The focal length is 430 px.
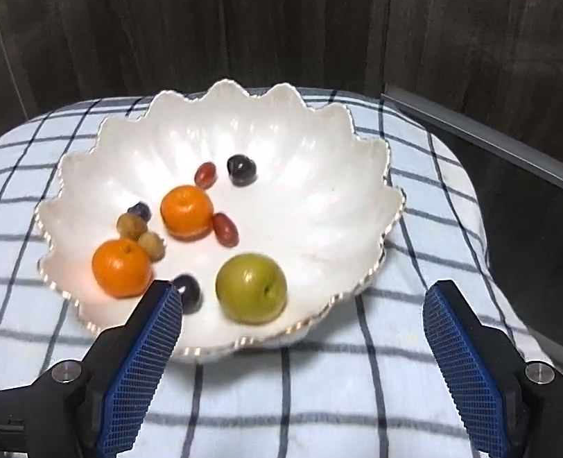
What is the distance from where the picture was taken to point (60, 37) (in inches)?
22.84

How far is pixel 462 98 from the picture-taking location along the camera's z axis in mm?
548

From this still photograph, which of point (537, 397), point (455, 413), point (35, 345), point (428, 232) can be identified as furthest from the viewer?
point (428, 232)

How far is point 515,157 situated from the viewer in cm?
53.5

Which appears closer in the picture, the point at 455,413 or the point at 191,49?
the point at 455,413

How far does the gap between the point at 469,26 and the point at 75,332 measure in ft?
1.837

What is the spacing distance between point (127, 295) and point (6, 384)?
0.421ft

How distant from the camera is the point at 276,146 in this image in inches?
16.11

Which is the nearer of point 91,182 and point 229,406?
point 229,406

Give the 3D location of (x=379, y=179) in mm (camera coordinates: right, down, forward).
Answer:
(78, -39, 332)

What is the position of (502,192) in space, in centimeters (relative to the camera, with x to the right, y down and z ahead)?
(33.5, -4.7, 58.7)

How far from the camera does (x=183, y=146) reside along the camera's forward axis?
1.359 ft

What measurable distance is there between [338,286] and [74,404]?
9.00 inches

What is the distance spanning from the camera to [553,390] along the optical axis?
6.9cm

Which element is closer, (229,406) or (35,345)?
(229,406)

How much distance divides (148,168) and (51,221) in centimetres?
12.3

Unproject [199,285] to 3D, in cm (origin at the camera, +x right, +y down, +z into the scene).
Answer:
(-6.0, 4.2, 30.9)

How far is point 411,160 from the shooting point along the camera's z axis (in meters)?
0.421

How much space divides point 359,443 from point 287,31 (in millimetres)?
675

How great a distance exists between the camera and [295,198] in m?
0.389

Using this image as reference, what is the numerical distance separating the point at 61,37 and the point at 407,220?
600 millimetres

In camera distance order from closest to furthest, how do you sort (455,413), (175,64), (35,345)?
1. (455,413)
2. (35,345)
3. (175,64)

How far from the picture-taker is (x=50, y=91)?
0.622 meters
